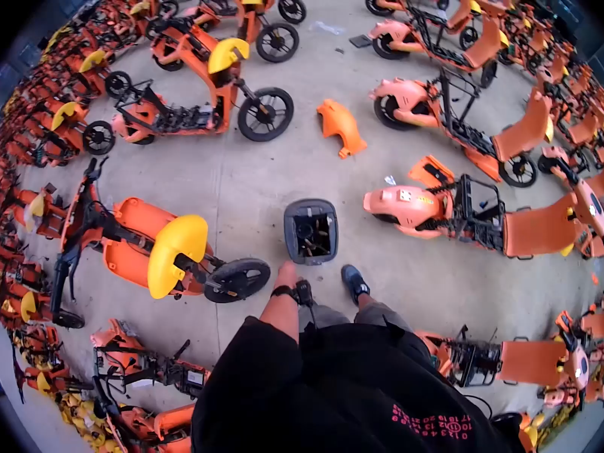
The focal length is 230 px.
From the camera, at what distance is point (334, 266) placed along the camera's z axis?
135.1 centimetres

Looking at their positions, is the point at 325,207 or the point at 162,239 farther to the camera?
the point at 325,207

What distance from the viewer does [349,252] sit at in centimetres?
138.0

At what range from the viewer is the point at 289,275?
62.3cm

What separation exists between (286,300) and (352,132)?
3.679ft

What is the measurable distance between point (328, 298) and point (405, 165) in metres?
0.999

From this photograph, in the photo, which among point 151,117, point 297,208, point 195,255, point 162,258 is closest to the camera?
point 162,258

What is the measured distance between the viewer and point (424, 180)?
110.3cm

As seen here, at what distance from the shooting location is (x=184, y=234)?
0.680 meters

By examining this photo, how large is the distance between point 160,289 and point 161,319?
2.741 ft

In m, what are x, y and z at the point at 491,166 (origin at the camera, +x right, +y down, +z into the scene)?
(1.355, -0.449, 1.214)

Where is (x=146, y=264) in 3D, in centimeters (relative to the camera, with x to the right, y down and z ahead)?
(-50.8, 11.8, 62.6)

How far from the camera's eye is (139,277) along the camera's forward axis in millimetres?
609

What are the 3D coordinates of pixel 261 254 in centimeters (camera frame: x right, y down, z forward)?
(-23.9, 16.5, 135.7)

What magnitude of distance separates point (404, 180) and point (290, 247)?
892mm

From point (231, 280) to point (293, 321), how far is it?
29.40 inches

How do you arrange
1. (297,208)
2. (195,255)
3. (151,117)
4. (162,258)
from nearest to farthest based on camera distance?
1. (162,258)
2. (195,255)
3. (297,208)
4. (151,117)

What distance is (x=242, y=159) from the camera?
146.0 centimetres

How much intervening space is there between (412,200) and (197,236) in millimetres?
923

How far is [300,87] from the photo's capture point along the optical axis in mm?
1481

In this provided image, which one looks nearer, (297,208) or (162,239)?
(162,239)

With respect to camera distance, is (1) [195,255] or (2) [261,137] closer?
(1) [195,255]

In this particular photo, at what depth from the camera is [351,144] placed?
1.352 metres
